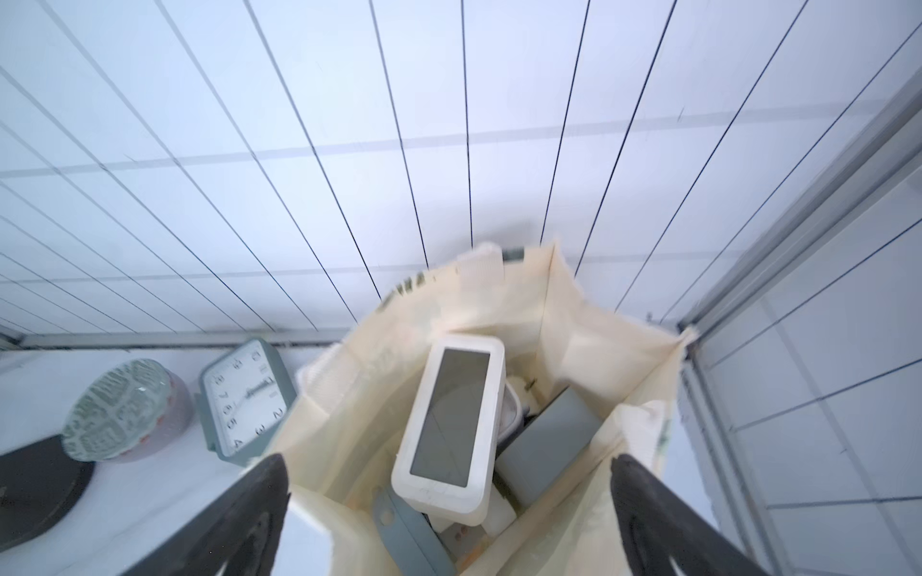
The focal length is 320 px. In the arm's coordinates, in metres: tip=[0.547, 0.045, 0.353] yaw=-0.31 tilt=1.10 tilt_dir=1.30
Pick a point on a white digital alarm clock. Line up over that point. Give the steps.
White digital alarm clock: at (449, 418)
Going straight down, the gripper lands at: (469, 511)
Gap right in the image ≈ -0.014 m
Gap up in the image ≈ 0.057 m
Image right, in the arm's axes = (cos(yaw), sin(yaw)) = (cos(-0.31), sin(-0.31)) = (0.952, -0.305)
Image up, in the arm's axes = (-sin(yaw), cos(yaw)) = (0.305, 0.952)
Move = gap right * image right + gap up * image up = -0.014 * (0.952, -0.305) + 0.057 * (0.305, 0.952) = (0.004, 0.059) m
New position = tip + move = (0.547, 0.045) + (0.004, 0.059) = (0.551, 0.104) m
Length of the move = sqrt(0.004^2 + 0.059^2) = 0.059 m
Lined up already (within 0.02 m)? 0.059 >= 0.02, so no
